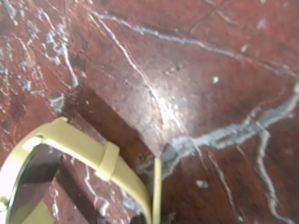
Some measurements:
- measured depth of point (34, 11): 3.8 in.
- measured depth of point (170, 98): 3.4 in.
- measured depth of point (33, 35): 3.9 in.
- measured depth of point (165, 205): 3.9 in.
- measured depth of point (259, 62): 2.9 in.
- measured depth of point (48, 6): 3.7 in.
